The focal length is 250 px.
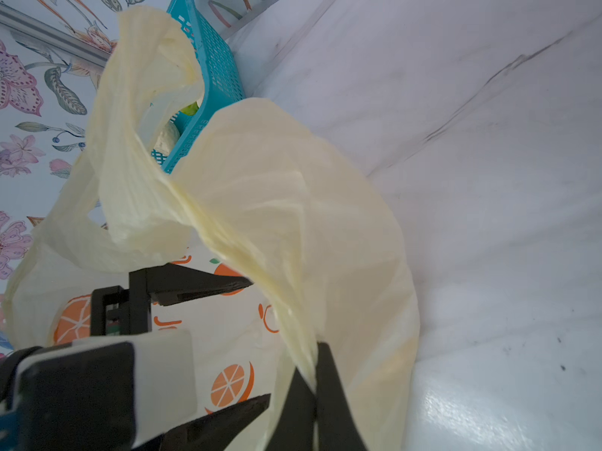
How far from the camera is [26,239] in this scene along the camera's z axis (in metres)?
0.624

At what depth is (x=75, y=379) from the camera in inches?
3.00

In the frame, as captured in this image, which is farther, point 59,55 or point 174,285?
point 59,55

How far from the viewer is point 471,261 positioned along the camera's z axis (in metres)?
0.215

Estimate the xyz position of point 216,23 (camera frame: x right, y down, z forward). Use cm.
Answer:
(-17.8, -40.4, 53.5)

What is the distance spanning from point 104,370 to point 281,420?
55mm

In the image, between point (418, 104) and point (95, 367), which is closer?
point (95, 367)

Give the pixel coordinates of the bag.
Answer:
(293,186)

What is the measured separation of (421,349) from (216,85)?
386mm

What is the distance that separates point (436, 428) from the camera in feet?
0.751

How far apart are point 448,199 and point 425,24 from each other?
0.571 ft

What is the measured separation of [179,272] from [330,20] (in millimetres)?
352

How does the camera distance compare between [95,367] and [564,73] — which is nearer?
[95,367]

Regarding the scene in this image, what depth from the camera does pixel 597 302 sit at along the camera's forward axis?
0.165m

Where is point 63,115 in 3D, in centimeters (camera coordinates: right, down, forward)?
(-59.3, -25.8, 65.4)

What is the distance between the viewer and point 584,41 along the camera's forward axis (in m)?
0.172

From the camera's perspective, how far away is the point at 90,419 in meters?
0.075

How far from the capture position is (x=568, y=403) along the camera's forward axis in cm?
17.4
